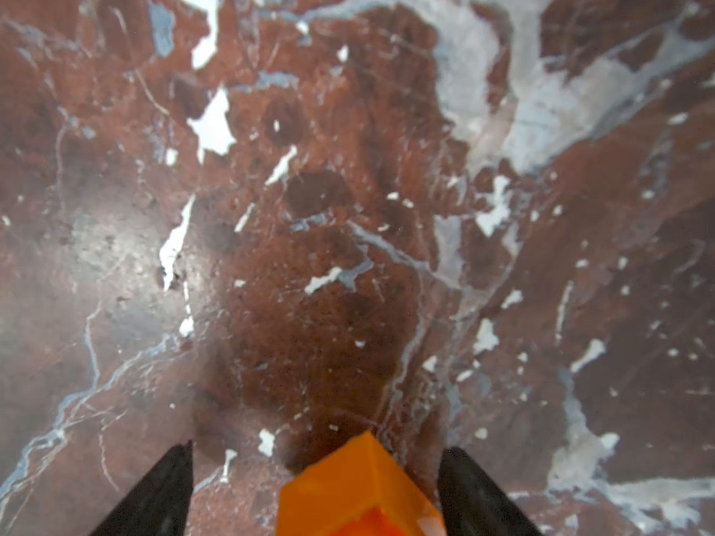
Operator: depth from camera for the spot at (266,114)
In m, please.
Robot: The camera is 0.073 m from the spot at (266,114).
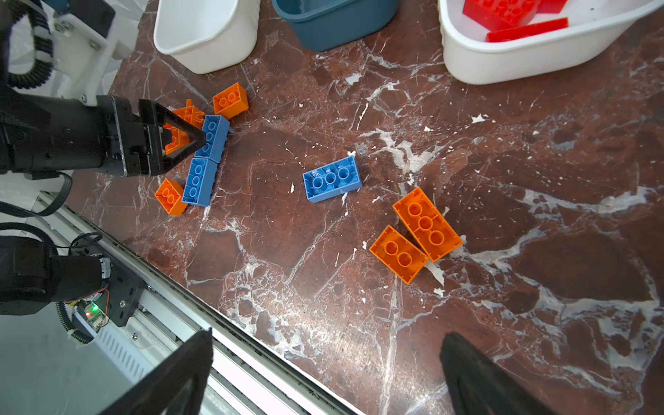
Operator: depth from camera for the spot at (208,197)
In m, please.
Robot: The camera is 0.346 m from the spot at (208,197).
